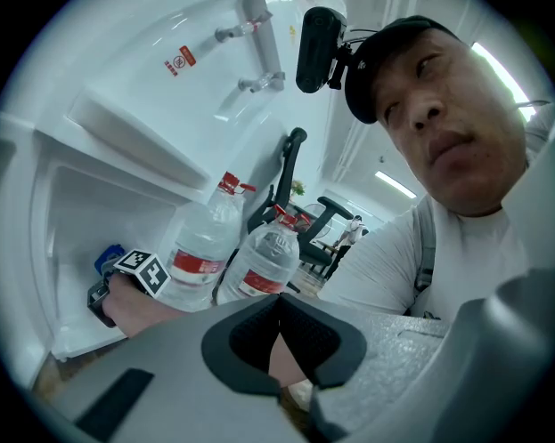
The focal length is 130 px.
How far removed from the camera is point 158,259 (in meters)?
0.205

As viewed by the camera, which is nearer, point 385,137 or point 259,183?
point 259,183

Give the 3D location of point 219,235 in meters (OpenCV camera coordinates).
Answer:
(-0.174, 0.041, 0.386)

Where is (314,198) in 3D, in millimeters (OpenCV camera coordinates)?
(1253, -767, 4383)

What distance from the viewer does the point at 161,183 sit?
0.536 feet

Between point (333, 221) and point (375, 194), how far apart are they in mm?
1736

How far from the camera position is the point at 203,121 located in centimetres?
18.2

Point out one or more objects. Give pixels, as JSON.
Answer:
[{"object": "cloth", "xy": [108, 259]}]

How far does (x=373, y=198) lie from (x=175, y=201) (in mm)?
5089

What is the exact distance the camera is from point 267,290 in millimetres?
484

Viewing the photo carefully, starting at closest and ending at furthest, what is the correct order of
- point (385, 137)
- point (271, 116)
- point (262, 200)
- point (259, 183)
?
point (271, 116) → point (259, 183) → point (262, 200) → point (385, 137)

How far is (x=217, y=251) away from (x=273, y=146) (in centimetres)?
84.5

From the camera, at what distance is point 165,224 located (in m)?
0.236

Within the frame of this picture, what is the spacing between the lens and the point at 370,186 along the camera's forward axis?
3.818m

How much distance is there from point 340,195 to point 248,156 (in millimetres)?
4184

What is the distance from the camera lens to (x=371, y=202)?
3.952m

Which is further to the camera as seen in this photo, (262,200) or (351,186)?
(351,186)

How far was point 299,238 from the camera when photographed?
2.409 feet
